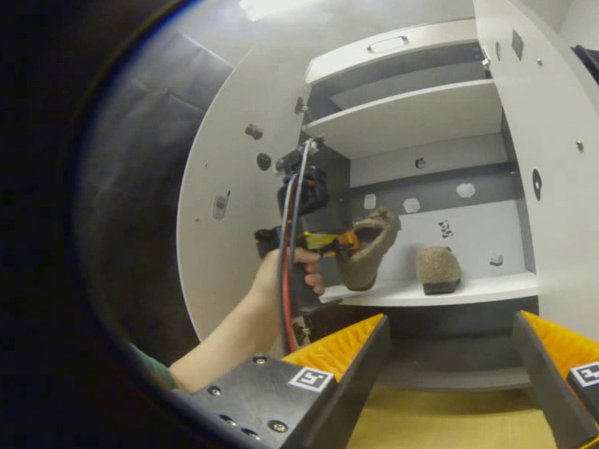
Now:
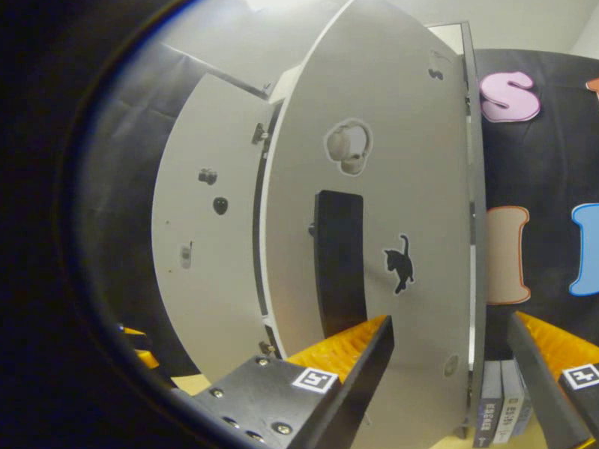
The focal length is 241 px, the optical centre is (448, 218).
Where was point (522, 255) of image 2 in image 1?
hidden
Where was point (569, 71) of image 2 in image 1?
hidden
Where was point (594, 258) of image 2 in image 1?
out of view
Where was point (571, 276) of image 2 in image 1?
hidden
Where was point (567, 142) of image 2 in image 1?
hidden
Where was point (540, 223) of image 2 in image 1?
hidden
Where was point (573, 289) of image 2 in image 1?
out of view
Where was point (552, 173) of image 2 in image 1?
hidden
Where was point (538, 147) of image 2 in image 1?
hidden
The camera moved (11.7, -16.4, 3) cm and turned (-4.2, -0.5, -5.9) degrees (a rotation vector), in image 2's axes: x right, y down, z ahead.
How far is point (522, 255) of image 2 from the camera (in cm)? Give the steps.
Match in image 1: hidden, so can't triangulate
Depth ≈ 66.7 cm
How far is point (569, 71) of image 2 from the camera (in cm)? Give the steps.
Match in image 1: hidden, so can't triangulate
Depth ≈ 65.1 cm
